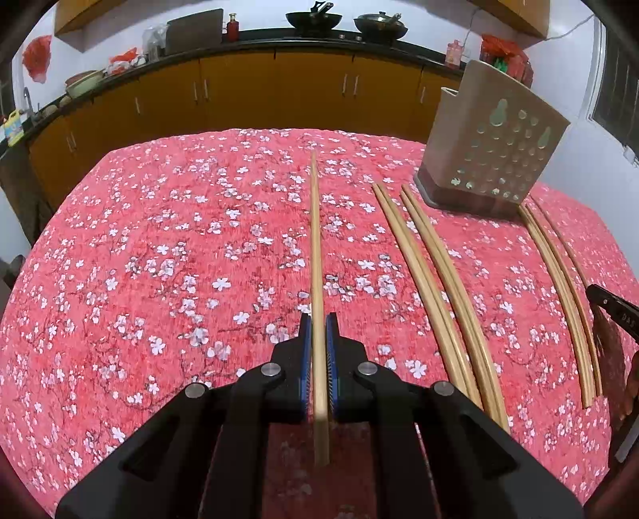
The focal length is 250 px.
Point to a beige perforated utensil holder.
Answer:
[495,139]

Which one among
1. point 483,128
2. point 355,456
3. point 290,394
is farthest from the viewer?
point 483,128

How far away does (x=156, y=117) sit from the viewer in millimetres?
973

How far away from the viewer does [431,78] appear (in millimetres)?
961

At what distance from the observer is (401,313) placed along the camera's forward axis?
13.9cm

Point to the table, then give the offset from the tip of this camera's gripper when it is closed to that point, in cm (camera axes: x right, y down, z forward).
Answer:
(159,239), offset (-12.2, -5.0, 3.0)

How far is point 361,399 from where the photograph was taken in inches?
2.42

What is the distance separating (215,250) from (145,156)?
0.222m

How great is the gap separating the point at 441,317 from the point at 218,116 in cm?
135.9

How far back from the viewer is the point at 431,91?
1020 mm

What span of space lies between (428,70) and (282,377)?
147.0 centimetres

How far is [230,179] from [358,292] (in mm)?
156

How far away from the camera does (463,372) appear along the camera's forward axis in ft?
0.374

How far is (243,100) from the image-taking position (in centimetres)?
102.0

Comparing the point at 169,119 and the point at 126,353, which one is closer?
the point at 126,353

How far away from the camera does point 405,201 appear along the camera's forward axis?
0.207 m

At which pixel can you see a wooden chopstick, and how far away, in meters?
[315, 239], 0.161 meters

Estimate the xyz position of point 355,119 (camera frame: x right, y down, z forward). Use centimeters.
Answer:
(19.8, -75.6, 116.8)

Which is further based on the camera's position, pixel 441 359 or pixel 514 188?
pixel 514 188

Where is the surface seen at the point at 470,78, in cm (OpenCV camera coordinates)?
(11.1, -13.3, 11.8)
